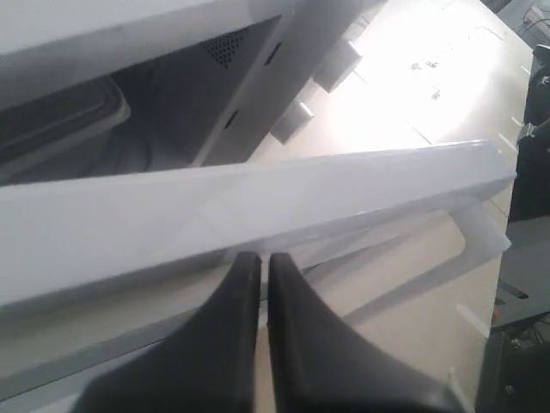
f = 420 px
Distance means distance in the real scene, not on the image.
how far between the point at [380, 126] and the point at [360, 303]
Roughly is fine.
Roughly 35 cm.
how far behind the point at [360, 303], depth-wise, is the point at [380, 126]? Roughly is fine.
Roughly 24 cm.
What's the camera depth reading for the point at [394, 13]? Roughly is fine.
Roughly 106 cm.
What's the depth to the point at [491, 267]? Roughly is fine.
Roughly 63 cm.
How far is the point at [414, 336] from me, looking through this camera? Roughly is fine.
Roughly 48 cm.
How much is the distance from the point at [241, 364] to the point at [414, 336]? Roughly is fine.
Roughly 47 cm.
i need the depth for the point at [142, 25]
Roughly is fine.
Roughly 16 cm.
